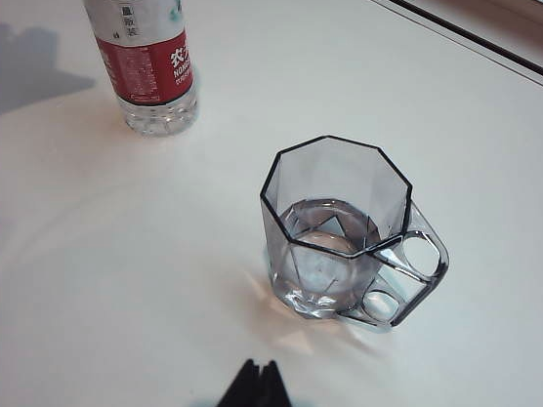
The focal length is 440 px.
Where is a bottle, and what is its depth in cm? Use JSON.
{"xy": [133, 9], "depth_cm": 28.2}
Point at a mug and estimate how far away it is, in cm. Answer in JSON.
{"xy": [341, 214], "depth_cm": 29.9}
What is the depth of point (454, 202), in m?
0.362
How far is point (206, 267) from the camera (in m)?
0.310
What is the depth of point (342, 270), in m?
0.237
